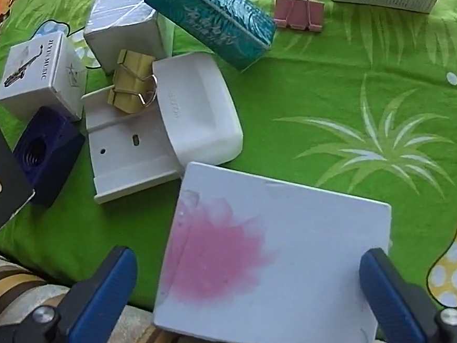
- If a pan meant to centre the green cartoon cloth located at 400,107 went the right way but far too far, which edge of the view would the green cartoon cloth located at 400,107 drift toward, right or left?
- Left
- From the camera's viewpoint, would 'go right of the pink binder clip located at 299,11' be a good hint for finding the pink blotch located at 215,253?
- No
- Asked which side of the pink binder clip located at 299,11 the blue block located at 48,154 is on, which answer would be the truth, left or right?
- Left
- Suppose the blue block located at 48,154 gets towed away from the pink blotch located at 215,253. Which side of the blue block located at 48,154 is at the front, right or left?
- Left
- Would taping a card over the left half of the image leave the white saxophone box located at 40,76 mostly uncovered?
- No
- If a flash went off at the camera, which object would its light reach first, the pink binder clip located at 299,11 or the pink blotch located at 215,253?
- The pink blotch
